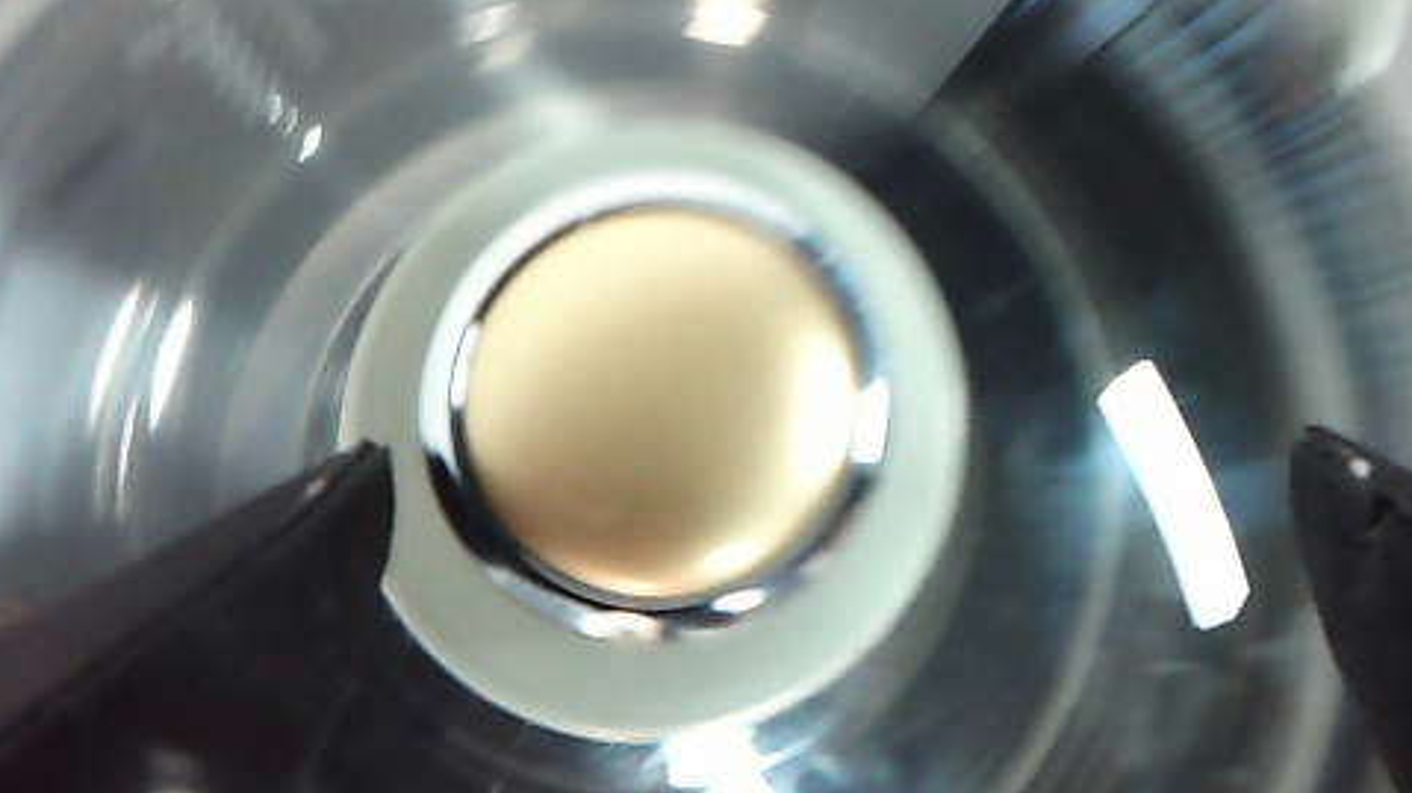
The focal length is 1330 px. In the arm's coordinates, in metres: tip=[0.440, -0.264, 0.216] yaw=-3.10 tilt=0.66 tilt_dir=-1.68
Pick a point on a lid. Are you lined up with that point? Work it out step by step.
Lid: at (532, 36)
Going straight down, the gripper lands at: (831, 490)
Gap right in the picture: about -0.047 m
Gap up in the picture: about 0.091 m
Picture right, in the arm's axes = (cos(yaw), sin(yaw)) = (cos(-3.10), sin(-3.10)) = (-0.999, -0.042)
Picture up, in the arm's axes = (-sin(yaw), cos(yaw)) = (0.042, -0.999)
Move = gap right * picture right + gap up * picture up = -0.047 * (-0.999, -0.042) + 0.091 * (0.042, -0.999) = (0.051, -0.089) m
Goal = tip + move = (0.440, -0.264) + (0.051, -0.089) = (0.491, -0.353) m
Distance to move = sqrt(0.051^2 + (-0.089)^2) = 0.103 m
Lined up (within 0.02 m)? 0.103 >= 0.02, so no
